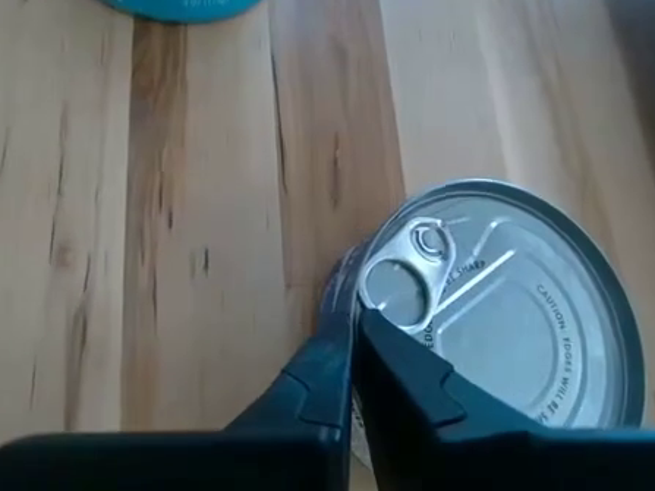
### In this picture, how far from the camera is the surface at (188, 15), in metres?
roughly 0.148 metres

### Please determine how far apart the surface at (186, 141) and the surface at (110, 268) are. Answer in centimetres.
roughly 4.3 centimetres

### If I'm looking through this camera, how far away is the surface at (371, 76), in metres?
roughly 0.168 metres

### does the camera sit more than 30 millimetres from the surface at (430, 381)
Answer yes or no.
yes

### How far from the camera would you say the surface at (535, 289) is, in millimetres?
roughly 131 millimetres

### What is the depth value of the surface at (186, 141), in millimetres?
roughly 140 millimetres

